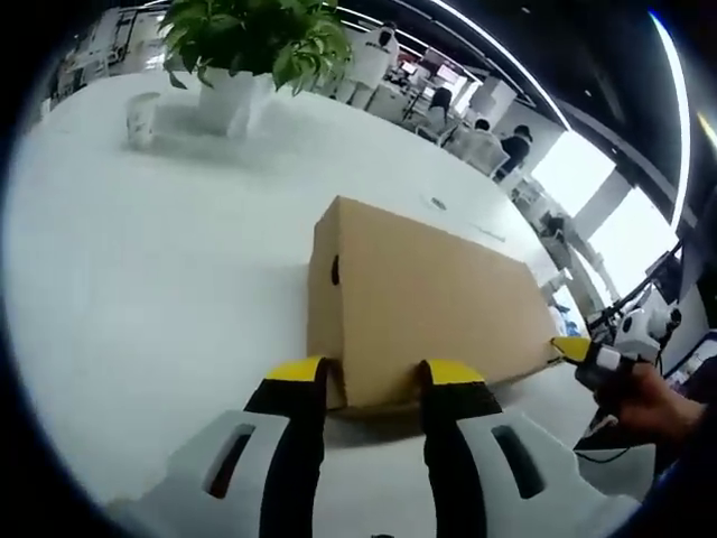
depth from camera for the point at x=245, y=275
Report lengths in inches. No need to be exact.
8
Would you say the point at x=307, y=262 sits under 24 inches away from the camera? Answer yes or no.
yes
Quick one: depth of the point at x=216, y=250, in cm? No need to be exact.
20
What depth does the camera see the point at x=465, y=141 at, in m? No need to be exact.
2.83
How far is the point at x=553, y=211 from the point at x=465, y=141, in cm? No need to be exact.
254
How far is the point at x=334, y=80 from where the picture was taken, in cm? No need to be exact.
226
